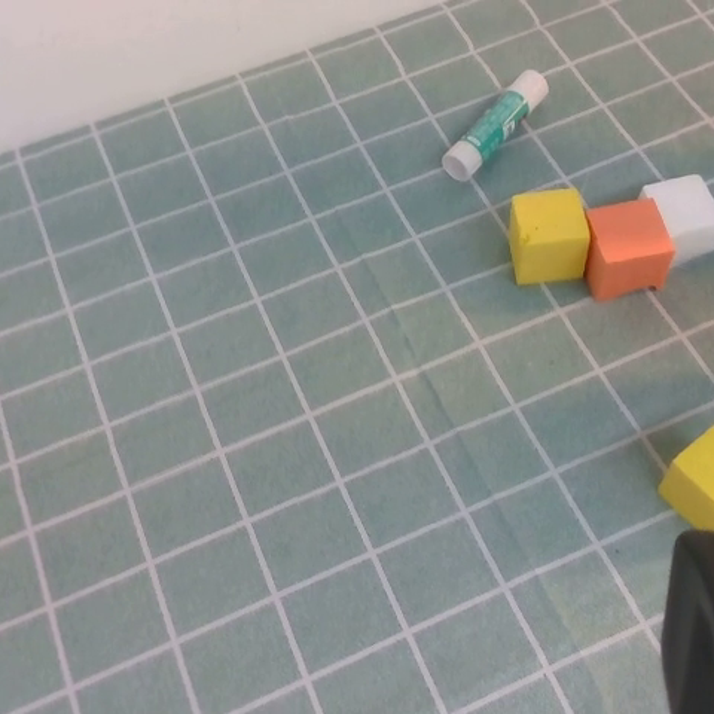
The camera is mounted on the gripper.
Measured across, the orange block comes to 0.040 m.
